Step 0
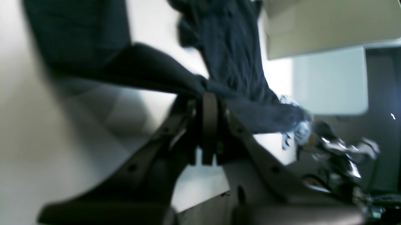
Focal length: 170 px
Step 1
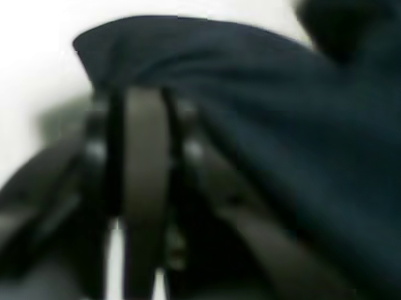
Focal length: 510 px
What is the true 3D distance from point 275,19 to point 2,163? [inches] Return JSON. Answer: {"estimate_in": 4.4}
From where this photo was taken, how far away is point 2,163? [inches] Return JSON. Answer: {"estimate_in": 5.3}
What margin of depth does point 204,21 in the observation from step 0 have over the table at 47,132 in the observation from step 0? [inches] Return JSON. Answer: {"estimate_in": 5.5}
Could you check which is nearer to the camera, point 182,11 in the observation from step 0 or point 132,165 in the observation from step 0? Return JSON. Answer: {"estimate": "point 132,165 in the observation from step 0"}
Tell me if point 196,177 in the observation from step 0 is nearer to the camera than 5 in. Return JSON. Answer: {"estimate": false}
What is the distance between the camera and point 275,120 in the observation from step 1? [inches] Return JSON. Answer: {"estimate_in": 7.1}
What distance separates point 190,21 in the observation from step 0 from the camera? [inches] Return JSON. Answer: {"estimate_in": 9.8}
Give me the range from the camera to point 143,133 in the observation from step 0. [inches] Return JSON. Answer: {"estimate_in": 7.0}
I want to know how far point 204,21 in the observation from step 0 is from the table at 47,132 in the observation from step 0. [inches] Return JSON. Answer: {"estimate_in": 9.5}
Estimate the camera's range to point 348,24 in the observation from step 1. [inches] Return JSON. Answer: {"estimate_in": 8.0}
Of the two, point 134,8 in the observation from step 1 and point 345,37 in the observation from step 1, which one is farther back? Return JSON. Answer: {"estimate": "point 345,37 in the observation from step 1"}
